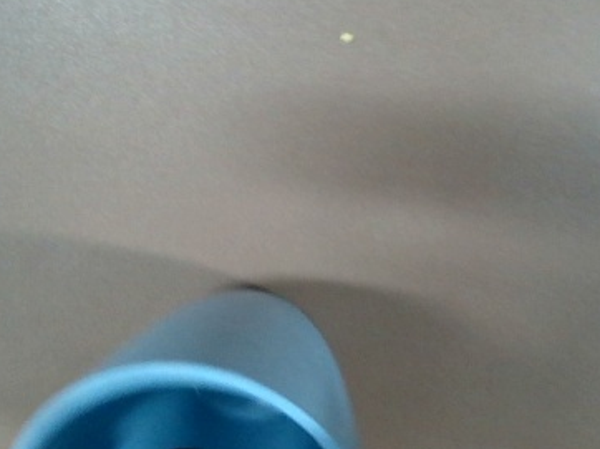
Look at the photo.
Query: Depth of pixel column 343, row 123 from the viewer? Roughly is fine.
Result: Approx. 21 centimeters.
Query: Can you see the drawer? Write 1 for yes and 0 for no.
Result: 0
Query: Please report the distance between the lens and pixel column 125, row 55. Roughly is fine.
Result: Approx. 21 centimeters.
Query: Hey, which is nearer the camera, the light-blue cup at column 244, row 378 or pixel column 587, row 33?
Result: The light-blue cup at column 244, row 378.
